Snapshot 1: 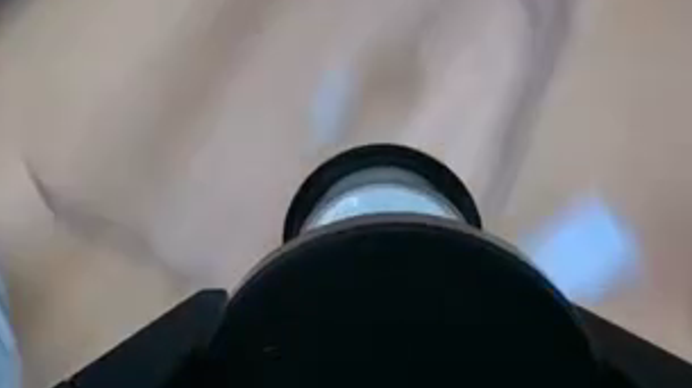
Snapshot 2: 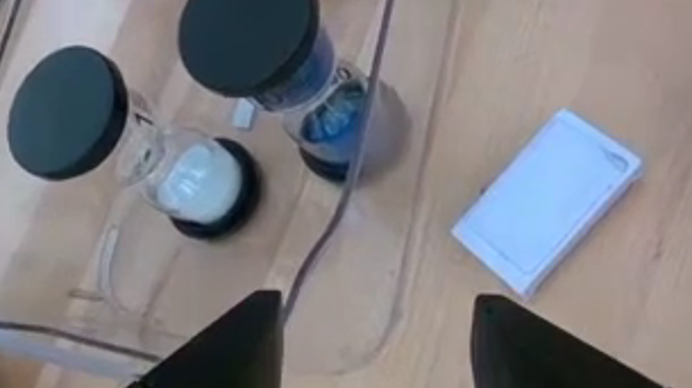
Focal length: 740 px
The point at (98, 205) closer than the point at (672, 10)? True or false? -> False.
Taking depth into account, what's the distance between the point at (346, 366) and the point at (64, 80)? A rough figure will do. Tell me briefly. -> ~6 inches
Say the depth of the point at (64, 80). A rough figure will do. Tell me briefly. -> The camera is 9 inches from the point at (64, 80).
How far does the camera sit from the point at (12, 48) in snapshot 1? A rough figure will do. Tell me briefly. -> It's 16 inches away.
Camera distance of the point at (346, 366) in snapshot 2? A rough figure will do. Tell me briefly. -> Looks like 11 inches.
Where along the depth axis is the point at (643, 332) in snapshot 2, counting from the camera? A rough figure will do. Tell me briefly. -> The point at (643, 332) in snapshot 2 sits about 10 inches away.
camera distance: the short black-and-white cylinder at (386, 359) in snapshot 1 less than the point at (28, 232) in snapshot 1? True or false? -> True.
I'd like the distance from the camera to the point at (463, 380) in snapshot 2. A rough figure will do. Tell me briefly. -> The depth is 11 inches.
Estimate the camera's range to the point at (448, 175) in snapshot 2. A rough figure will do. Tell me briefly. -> Its depth is about 12 inches.
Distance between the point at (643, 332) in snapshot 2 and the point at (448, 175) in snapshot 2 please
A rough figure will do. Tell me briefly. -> Looks like 4 inches.
